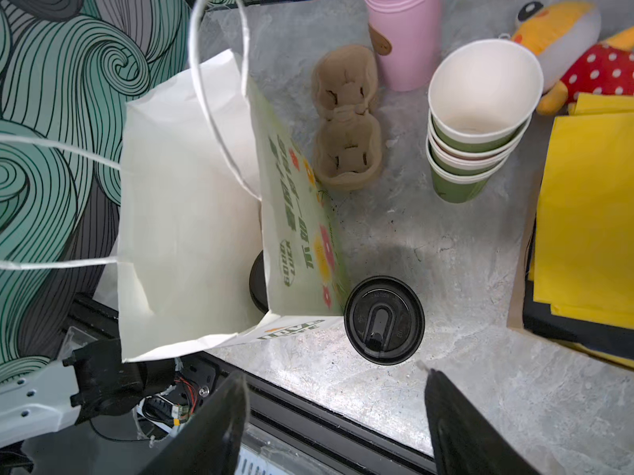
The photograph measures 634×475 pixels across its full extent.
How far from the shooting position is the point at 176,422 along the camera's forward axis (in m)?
0.077

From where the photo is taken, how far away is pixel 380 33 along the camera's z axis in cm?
37.0

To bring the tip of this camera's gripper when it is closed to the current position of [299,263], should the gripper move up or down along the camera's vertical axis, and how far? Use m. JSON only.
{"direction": "up", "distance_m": 0.030}

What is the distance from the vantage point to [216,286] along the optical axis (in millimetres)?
290

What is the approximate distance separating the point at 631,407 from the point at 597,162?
0.251 meters

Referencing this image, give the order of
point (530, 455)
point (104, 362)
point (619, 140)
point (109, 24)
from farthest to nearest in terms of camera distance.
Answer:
point (109, 24) → point (104, 362) → point (530, 455) → point (619, 140)

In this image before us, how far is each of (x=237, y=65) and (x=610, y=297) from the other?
0.428 metres

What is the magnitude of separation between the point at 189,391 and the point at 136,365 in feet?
0.327

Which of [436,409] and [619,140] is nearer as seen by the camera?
[436,409]

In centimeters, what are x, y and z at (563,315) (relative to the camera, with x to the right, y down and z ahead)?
(27.5, 8.2, 28.1)

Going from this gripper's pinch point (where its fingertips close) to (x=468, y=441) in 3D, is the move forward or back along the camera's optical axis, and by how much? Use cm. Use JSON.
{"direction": "back", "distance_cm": 2.2}

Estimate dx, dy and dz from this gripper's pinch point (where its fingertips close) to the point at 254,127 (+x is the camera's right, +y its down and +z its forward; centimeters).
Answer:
(-5.1, -12.6, 10.8)

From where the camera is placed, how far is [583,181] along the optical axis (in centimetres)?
27.7

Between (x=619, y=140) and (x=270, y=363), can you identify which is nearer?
(x=619, y=140)

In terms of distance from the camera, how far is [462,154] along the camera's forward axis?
9.34 inches

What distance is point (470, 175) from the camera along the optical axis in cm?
27.4

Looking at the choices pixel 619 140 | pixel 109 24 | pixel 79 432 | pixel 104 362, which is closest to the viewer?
pixel 619 140

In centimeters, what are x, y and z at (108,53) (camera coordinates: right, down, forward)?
(-43.8, -36.5, 59.2)

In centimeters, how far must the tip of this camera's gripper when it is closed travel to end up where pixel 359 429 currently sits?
33.3

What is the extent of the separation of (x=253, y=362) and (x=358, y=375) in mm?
170

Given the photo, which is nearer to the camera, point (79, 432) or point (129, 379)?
point (129, 379)

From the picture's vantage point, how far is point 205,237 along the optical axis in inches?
11.59

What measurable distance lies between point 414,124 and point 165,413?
61.1 centimetres

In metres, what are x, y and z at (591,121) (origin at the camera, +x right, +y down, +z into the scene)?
(0.287, -0.114, 0.258)

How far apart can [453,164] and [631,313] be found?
237 millimetres

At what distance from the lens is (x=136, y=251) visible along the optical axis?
0.218 metres

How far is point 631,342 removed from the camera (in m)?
0.259
